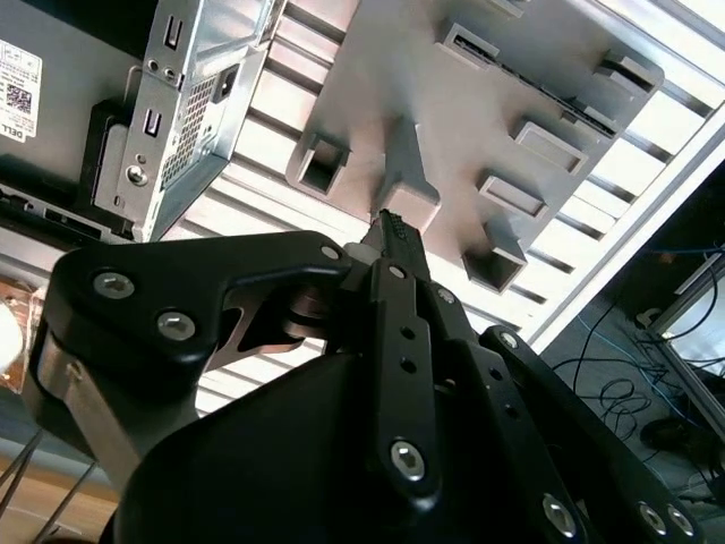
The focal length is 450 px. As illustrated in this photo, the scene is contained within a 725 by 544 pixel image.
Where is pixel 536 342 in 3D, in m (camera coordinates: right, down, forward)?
(0.180, 0.076, 0.460)

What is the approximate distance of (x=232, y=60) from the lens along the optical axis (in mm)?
235

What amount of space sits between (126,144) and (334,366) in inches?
6.29

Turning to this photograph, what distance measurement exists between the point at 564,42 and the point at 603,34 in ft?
0.085

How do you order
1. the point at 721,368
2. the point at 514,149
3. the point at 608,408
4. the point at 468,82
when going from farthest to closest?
the point at 608,408 → the point at 721,368 → the point at 514,149 → the point at 468,82

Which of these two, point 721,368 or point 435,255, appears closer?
point 435,255

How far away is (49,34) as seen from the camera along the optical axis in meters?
0.182

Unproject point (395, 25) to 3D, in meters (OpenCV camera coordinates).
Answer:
(0.024, -0.168, 0.309)

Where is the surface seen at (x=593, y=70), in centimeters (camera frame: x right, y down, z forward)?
(16.6, -14.2, 31.8)

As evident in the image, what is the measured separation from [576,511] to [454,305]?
0.207 ft

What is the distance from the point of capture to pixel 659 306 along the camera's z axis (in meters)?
1.388

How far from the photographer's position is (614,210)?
381mm

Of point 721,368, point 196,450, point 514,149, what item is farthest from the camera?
point 721,368

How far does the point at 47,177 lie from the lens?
21.5 centimetres

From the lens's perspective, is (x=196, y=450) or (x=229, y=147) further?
(x=229, y=147)

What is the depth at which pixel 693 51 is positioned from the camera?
0.314 meters

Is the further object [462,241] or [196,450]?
[462,241]

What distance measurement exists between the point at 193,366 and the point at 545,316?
0.427m

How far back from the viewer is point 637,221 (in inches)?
15.22

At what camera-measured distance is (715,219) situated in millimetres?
1241

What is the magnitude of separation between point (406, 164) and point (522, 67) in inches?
5.49

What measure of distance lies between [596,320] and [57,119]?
61.14 inches

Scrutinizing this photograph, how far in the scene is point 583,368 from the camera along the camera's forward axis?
1552 mm
